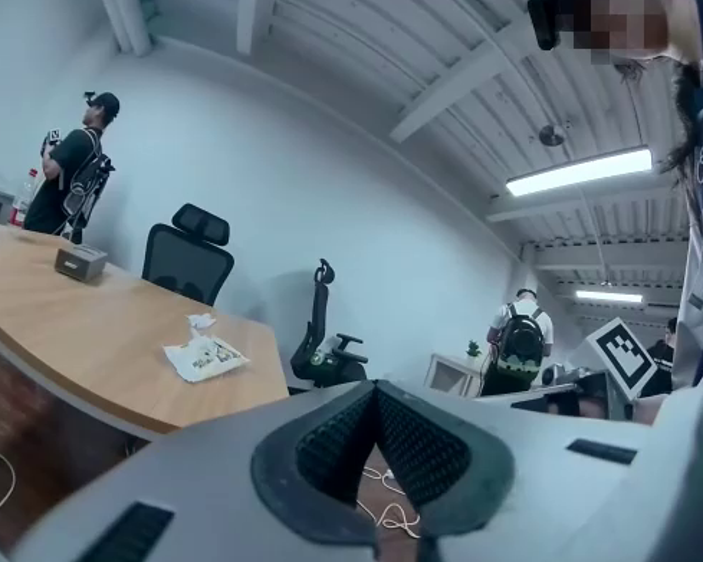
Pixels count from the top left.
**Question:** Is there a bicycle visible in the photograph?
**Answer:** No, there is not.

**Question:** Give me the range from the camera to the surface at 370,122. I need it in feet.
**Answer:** 6.2

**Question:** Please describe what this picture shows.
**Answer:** A wide-angle view from a gripper shows an indoor workspace with a wooden-topped table, black office chairs and several people, some of whom are wearing backpacks.

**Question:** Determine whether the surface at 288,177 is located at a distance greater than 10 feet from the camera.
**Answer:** No

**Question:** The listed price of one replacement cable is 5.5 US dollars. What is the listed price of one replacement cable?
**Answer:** The listed price of one replacement cable is 5.5 US dollars.

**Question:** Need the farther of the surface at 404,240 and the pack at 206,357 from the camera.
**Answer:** surface at 404,240

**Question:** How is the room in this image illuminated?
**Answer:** By bright overhead strip lights.

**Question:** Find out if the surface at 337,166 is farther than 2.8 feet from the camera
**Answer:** Yes

